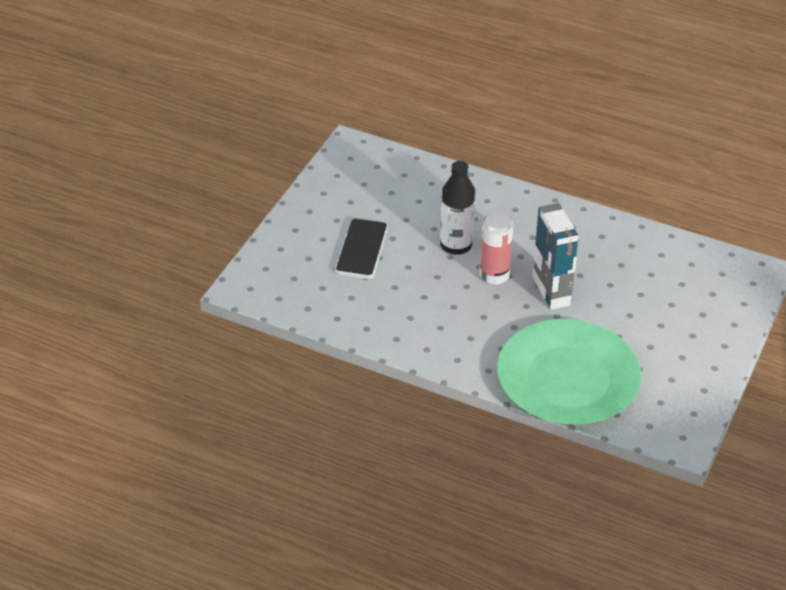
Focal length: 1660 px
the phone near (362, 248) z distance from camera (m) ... 3.03
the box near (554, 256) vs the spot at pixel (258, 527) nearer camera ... box near (554, 256)
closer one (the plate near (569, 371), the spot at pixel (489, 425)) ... plate near (569, 371)
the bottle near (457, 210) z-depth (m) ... 2.95
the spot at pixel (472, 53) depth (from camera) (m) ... 4.50
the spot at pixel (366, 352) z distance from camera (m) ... 2.85
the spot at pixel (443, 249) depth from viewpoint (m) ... 3.03
